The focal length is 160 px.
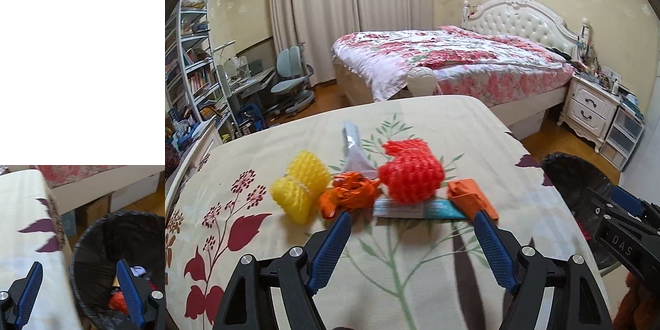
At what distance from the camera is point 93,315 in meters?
0.192

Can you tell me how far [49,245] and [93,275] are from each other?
0.395ft

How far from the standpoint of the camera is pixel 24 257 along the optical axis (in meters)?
0.176

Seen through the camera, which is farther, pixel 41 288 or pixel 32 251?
pixel 32 251

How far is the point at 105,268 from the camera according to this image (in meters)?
0.314

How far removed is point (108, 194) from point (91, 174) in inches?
10.40

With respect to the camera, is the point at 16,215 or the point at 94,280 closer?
the point at 16,215

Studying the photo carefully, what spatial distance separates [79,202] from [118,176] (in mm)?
306

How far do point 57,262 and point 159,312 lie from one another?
5.07 inches

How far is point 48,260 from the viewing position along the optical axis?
0.176 meters

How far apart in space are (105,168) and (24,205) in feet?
2.246

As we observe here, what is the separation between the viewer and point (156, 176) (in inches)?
48.02

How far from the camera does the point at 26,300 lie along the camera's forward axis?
8.5 cm

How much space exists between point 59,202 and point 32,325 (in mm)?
703

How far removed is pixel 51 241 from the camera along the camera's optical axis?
196 millimetres

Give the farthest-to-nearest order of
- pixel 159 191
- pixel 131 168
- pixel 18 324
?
pixel 159 191, pixel 131 168, pixel 18 324

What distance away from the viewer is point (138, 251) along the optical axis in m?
0.360

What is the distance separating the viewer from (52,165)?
1.932 ft

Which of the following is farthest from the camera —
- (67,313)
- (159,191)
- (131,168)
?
(159,191)

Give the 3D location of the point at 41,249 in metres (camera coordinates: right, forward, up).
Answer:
(-0.048, 0.185, -0.004)

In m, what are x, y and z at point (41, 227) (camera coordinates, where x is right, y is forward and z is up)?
(-0.056, 0.209, 0.027)

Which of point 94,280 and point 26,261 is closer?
point 26,261

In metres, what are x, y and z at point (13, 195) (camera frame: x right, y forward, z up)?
(-0.127, 0.261, 0.092)
